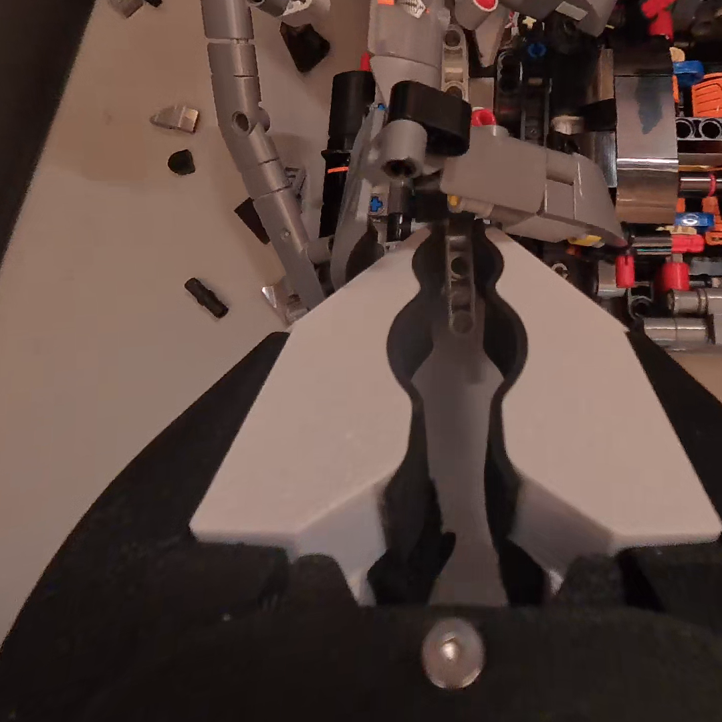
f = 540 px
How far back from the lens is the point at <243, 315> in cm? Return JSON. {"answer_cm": 19.4}
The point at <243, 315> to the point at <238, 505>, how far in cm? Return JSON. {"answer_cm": 12.8}
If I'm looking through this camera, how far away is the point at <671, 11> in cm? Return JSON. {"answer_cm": 12.5}
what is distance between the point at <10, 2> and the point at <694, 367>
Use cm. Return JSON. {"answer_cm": 26.3}
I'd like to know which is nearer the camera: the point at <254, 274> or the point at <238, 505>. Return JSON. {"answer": "point at <238, 505>"}
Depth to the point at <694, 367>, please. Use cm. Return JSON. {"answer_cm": 16.3}
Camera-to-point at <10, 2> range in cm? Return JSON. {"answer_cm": 19.2}
